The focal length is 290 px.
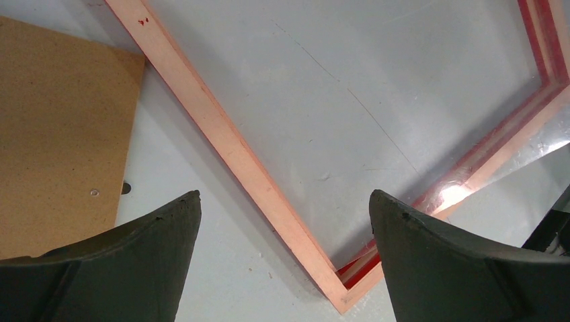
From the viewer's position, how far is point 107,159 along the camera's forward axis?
173 millimetres

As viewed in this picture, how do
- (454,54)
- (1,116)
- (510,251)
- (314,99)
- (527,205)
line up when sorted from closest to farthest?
(510,251) → (1,116) → (314,99) → (454,54) → (527,205)

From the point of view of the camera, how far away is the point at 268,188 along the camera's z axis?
19.6 centimetres

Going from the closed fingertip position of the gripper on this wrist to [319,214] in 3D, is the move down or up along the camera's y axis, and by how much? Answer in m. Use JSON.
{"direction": "down", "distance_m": 0.023}

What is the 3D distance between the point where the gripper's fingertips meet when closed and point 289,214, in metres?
0.055

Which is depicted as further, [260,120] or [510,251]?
[260,120]

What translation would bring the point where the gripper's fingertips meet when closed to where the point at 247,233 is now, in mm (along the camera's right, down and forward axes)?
(-28, 34, 63)

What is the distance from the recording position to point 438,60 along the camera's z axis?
0.827ft

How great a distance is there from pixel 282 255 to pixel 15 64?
201 mm

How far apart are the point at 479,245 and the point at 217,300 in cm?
18.6

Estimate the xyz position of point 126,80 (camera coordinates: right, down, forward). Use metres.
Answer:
(-0.096, -0.048, 0.171)

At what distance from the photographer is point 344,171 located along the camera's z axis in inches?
9.18

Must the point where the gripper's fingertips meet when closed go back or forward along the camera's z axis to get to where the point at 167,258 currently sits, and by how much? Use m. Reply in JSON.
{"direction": "back", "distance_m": 0.041}

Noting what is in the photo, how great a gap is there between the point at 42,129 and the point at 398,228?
19.1 cm

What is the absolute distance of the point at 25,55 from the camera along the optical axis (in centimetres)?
15.4

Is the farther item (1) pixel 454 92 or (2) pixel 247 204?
(1) pixel 454 92

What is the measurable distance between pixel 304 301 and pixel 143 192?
0.498 ft

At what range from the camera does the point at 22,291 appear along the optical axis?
5.1 cm

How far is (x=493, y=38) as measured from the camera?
0.271m

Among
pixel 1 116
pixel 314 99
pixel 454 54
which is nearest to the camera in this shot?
pixel 1 116

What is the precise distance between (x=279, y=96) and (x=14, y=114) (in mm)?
152

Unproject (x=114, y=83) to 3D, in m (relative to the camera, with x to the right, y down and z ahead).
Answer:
(-0.102, -0.046, 0.169)

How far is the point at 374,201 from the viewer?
0.462 ft

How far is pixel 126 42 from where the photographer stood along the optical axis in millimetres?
172

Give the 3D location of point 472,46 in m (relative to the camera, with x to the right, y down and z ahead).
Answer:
(0.171, -0.106, 0.263)

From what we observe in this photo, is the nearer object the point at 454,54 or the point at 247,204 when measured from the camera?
the point at 247,204

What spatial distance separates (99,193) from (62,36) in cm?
9.0
